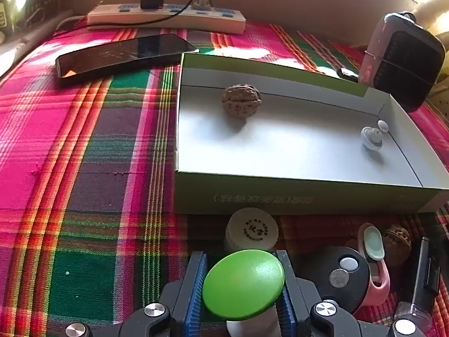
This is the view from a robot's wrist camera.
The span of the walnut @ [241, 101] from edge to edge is 3.1 cm.
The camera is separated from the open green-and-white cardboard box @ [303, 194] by 15.0 cm.
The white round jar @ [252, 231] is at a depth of 13.4 cm.
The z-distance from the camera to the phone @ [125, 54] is 24.2 cm.
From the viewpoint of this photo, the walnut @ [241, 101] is 20.2 cm away.
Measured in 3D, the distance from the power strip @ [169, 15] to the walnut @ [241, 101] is 25.6 cm.
